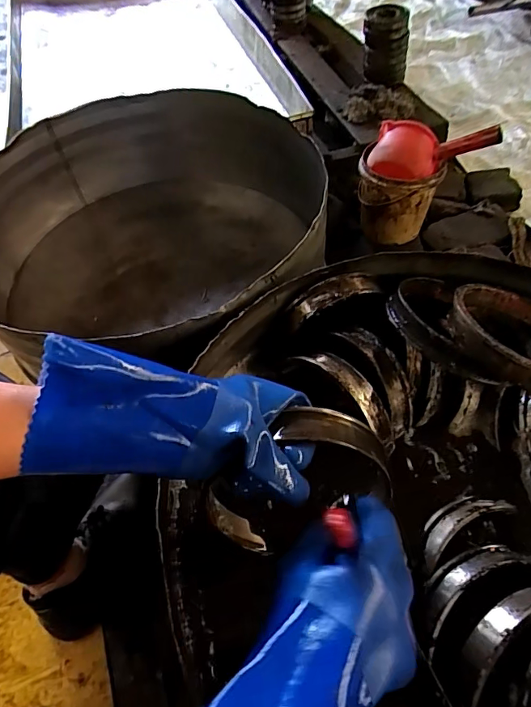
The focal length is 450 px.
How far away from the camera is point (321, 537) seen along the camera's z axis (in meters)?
0.33

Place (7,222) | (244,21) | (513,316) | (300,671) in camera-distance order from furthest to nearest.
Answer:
(244,21)
(7,222)
(513,316)
(300,671)

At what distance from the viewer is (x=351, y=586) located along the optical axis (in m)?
0.28

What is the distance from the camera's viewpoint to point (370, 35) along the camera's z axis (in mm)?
1189

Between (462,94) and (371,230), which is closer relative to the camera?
(371,230)

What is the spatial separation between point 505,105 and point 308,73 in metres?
0.60

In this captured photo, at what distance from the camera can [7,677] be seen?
2.177 feet

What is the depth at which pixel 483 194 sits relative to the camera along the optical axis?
1.12m

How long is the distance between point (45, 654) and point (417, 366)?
0.68 meters

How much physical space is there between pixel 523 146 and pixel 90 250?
3.805 ft

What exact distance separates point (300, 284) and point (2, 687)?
718 millimetres

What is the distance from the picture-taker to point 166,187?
0.99 m

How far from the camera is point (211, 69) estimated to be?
4.630ft

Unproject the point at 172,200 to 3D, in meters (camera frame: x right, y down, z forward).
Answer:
(-0.204, -0.334, 0.986)

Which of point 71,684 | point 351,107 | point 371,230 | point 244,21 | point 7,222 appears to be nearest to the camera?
point 71,684

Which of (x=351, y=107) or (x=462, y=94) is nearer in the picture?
(x=351, y=107)

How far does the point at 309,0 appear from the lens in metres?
1.59

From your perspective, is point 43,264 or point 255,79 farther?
point 255,79

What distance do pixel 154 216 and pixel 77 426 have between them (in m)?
0.74

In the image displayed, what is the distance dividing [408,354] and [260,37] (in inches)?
46.95

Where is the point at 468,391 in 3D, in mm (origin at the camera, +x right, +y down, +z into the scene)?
(227, 43, 507)

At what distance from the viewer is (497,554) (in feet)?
1.41

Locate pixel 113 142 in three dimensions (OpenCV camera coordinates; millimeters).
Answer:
(-302, -420, 902)
